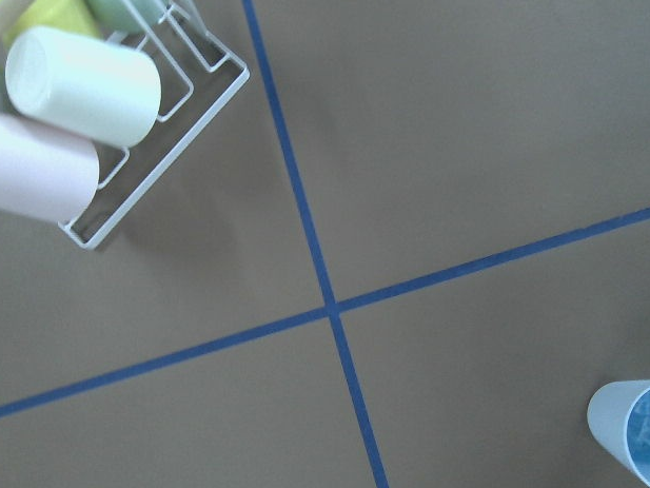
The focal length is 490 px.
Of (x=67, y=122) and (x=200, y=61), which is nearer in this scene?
(x=67, y=122)

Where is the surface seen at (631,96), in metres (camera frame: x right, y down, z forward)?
(0.271, -0.131, 0.433)

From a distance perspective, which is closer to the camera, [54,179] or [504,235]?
[54,179]

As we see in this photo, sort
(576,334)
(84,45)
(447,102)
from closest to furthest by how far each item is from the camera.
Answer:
1. (84,45)
2. (576,334)
3. (447,102)

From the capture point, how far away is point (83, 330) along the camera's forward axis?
1.447 ft

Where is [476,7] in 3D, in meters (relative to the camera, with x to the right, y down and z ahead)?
(0.140, -0.218, 0.452)

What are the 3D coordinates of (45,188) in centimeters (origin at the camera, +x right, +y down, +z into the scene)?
(-16.7, -3.3, 29.2)

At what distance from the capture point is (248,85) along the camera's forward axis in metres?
0.458

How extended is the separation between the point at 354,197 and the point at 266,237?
3.43 inches

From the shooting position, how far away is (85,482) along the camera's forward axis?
424 mm

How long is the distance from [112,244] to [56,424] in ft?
0.547

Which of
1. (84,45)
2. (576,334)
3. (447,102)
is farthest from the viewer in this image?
(447,102)

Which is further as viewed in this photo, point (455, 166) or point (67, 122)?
point (455, 166)

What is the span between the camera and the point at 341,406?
0.417 m

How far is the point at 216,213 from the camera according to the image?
44.6 centimetres

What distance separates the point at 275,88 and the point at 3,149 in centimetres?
24.6

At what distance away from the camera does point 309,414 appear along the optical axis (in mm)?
418

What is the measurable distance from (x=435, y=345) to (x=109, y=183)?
33.0cm

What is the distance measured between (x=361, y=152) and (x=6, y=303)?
354 millimetres

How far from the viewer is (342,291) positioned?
429 mm

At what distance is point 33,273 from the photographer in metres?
0.451

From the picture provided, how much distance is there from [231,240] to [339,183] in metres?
0.110

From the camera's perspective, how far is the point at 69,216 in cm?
31.1
